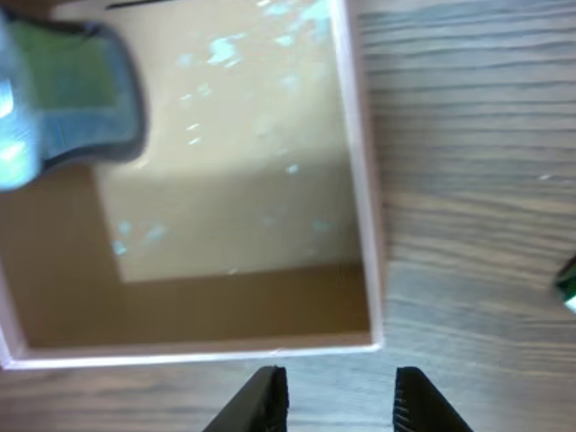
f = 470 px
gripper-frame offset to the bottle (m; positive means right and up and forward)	-0.138, +0.039, +0.128
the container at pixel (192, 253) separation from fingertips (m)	0.239
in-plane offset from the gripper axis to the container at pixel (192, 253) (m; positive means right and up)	-0.094, -0.080
